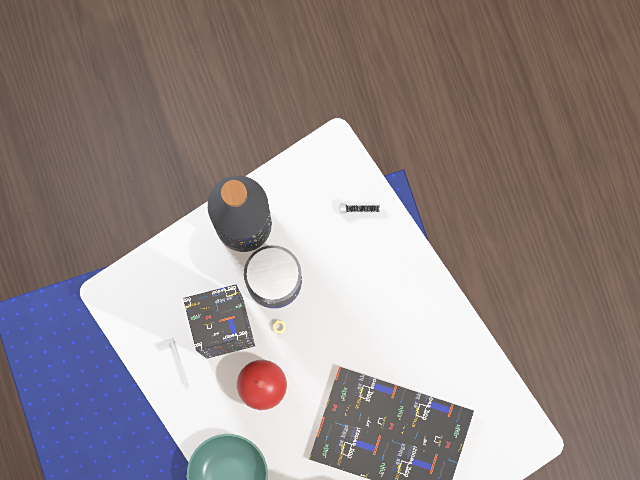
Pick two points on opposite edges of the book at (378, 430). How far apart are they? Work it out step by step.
Real span ≈ 18.7 cm
Opposite edges: (324, 413), (459, 457)
Apparent span = √((459 − 324)² + (457 − 413)²) = 142 px
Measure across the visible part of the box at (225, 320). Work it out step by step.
Real span ≈ 6.9 cm
Opposite edges: (191, 329), (246, 315)
Apparent span = √((246 − 191)² + (329 − 315)²) = 57 px
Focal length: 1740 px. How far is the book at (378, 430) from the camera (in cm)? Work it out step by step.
Depth = focal length × real span ÷ apparent span = 1740 × 18.7 ÷ 142 = 229.1 cm
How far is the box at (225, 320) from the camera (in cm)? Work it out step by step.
Depth = focal length × real span ÷ apparent span = 1740 × 6.9 ÷ 57 = 210.6 cm
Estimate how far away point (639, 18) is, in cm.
324.5
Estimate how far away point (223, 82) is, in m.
3.227
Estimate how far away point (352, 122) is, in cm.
321.9
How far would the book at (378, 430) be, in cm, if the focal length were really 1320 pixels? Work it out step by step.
Depth = focal length × real span ÷ apparent span = 1320 × 18.7 ÷ 142 = 173.8 cm
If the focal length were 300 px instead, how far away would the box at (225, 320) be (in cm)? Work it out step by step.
Depth = focal length × real span ÷ apparent span = 300 × 6.9 ÷ 57 = 36.3 cm
